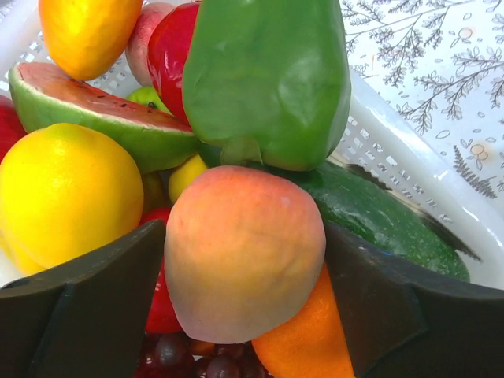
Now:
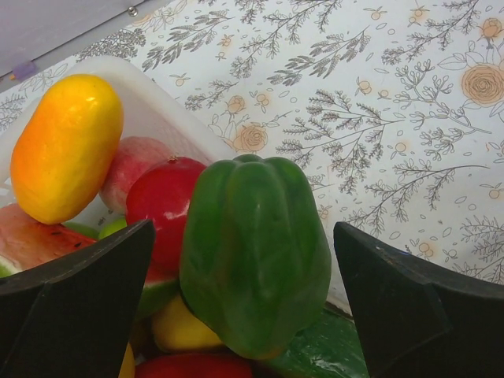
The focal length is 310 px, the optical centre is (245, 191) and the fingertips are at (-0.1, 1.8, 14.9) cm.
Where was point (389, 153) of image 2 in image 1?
[449, 41]
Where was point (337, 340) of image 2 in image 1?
[359, 193]
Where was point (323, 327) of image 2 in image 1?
[345, 180]
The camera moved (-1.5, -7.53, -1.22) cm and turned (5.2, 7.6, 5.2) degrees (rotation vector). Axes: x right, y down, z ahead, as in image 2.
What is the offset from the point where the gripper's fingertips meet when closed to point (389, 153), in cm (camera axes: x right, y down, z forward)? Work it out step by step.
Match in image 1: (449, 41)
Lens distortion: small
Corrected for the turn = (449, 41) rotated by (-5.2, -7.6, -5.2) degrees = (377, 69)
Shift in y = 69 - 153 = -84 px
Pixels from centre = 69 - 191 = -122 px
Depth = (focal length * move down - pixels from centre * move ahead) / shift = (310 * (-7.53) - (-122) * (-1.22)) / (-84) = (-2334.3 - 148.84) / (-84) = -2483.14 / (-84) = 29.6 cm
Right of the camera = (x - centre x) * depth / focal length = (389 - 245) * 29.6 / 310 = 13.7 cm
Down from the camera = (y - centre y) * depth / focal length = (153 - 191) * 29.6 / 310 = -3.6 cm
Offset = (right, down, depth) - fingertips = (13.7, -3.6, 29.6) - (-0.1, 1.8, 14.9) = (13.8, -5.4, 14.7) cm
Between the fingers? no
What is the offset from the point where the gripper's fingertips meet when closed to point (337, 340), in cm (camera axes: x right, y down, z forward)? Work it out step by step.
Match in image 1: (359, 193)
Lens distortion: small
Corrected for the turn = (359, 193) rotated by (-5.2, -7.6, -5.2) degrees = (316, 212)
Shift in y = 212 - 340 = -128 px
Pixels from centre = 212 - 191 = 21 px
Depth = (focal length * move down - pixels from centre * move ahead) / shift = (310 * (-7.53) - 21 * (-1.22)) / (-128) = (-2334.3 - (-25.62)) / (-128) = -2308.68 / (-128) = 18.0 cm
Right of the camera = (x - centre x) * depth / focal length = (337 - 245) * 18.0 / 310 = 5.3 cm
Down from the camera = (y - centre y) * depth / focal length = (340 - 191) * 18.0 / 310 = 8.7 cm
Offset = (right, down, depth) - fingertips = (5.3, 8.7, 18.0) - (-0.1, 1.8, 14.9) = (5.4, 6.9, 3.1) cm
Between the fingers? no
